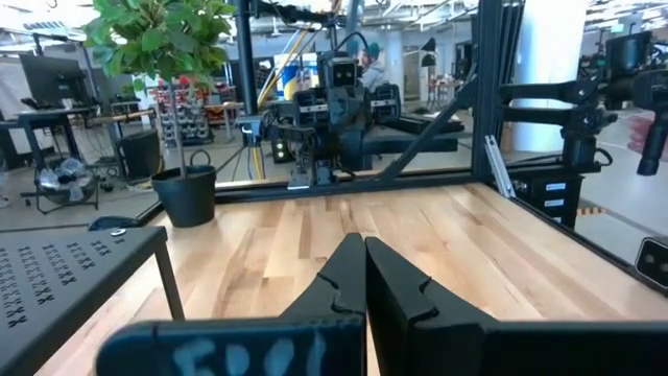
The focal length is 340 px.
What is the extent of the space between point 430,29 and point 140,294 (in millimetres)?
3181

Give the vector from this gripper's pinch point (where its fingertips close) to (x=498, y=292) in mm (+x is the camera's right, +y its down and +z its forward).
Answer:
(142, 77, 207)

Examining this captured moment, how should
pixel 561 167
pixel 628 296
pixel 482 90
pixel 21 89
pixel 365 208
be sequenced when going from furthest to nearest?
pixel 21 89 → pixel 561 167 → pixel 482 90 → pixel 365 208 → pixel 628 296

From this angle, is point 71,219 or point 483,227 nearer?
point 483,227

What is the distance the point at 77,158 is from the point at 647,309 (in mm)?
4245

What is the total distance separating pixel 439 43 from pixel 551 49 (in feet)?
3.450

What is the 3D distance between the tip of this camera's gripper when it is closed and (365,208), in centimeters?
39.4

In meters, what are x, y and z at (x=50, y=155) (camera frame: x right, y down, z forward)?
(-2.896, -0.365, 3.378)

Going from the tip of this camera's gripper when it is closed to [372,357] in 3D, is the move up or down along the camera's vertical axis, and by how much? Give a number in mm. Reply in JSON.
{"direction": "down", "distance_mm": 111}

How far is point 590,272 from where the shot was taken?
13.10 inches

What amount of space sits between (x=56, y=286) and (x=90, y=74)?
441.3cm

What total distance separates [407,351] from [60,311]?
0.558ft

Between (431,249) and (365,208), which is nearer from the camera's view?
(431,249)

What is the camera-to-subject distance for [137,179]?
3474mm

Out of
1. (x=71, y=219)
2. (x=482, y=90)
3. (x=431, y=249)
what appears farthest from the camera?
(x=71, y=219)

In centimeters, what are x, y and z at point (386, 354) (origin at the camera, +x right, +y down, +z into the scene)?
(1.1, 3.8, 7.7)

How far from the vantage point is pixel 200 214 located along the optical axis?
499 millimetres

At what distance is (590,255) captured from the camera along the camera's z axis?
1.172 feet

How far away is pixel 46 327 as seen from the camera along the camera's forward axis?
0.477 ft

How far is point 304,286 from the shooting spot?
13.72 inches

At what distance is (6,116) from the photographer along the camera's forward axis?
10.609ft

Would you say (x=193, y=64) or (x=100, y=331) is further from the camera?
(x=193, y=64)

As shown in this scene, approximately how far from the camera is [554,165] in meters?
0.803

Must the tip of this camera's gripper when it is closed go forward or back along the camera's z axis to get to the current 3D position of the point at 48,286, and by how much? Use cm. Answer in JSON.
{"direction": "forward", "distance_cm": 6.6}

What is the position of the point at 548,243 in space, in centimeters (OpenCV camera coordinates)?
(24.1, 6.0, 38.2)

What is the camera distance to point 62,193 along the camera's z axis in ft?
9.907

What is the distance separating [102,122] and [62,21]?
3.350 feet
